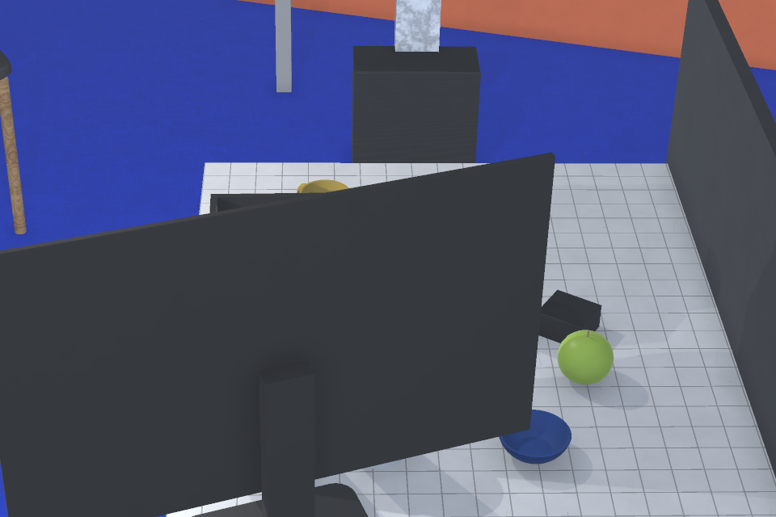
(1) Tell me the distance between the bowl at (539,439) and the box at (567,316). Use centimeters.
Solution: 23
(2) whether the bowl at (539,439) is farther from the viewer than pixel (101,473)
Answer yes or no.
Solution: yes
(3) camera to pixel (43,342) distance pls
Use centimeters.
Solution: 164
